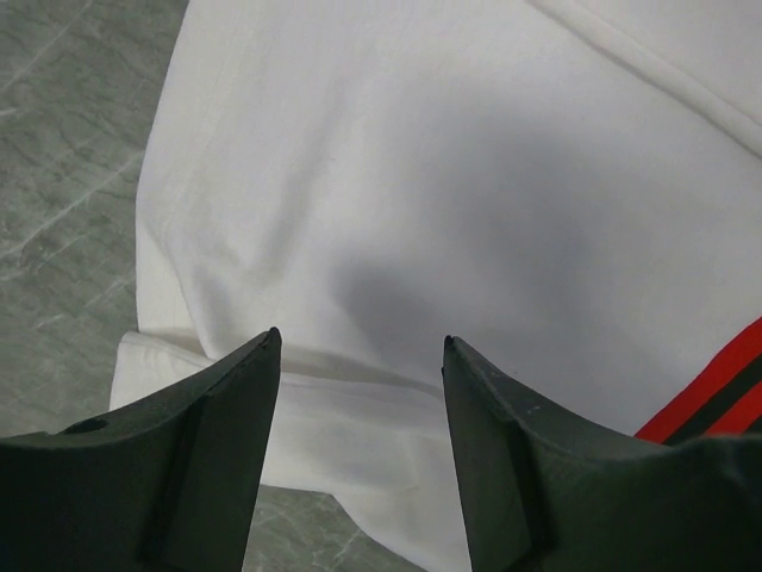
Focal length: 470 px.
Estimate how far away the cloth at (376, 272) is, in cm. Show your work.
Actual size ≈ 23.1 cm
Endpoints: (137, 241), (750, 322)
Size in the image = √((750 − 137)² + (322 − 241)²) = 618 px
Distance = focal length × actual size / size in the image = 470 × 23.1 / 618 = 17.6 cm
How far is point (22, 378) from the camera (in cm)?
23.6
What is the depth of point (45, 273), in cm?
21.2
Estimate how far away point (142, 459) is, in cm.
6.4
